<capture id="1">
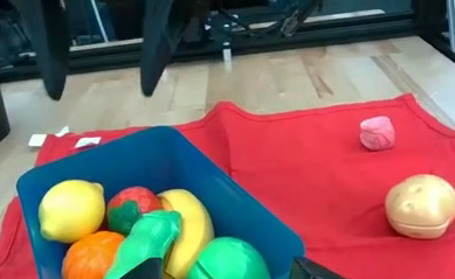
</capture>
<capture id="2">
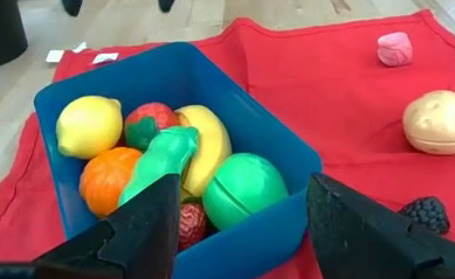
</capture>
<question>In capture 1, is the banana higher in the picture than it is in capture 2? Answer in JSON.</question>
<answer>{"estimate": "no"}</answer>
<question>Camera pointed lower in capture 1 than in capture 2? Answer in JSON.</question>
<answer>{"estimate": "no"}</answer>
